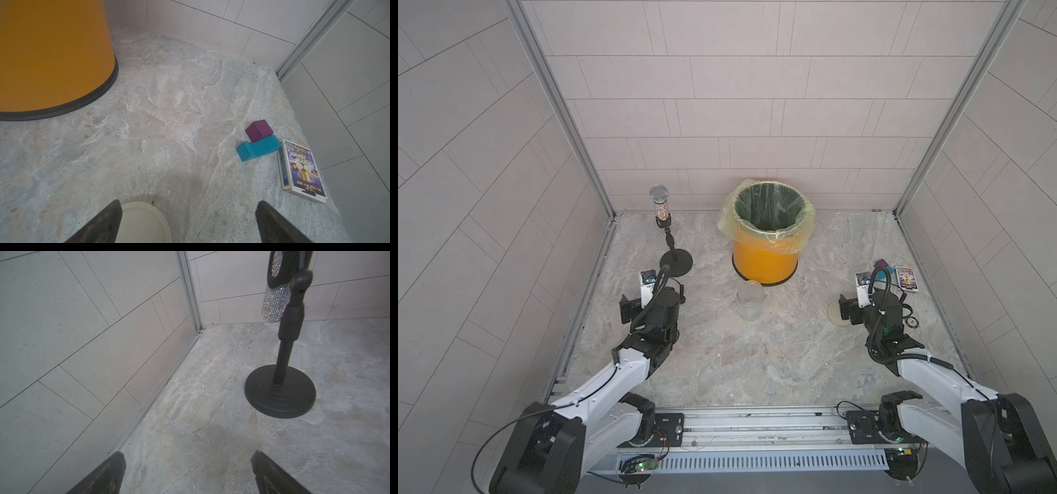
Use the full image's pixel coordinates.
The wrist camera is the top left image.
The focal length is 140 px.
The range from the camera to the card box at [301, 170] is 240mm.
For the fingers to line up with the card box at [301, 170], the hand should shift 195mm right.
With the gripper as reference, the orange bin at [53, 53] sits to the left.
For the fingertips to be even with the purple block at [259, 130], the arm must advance 162mm.
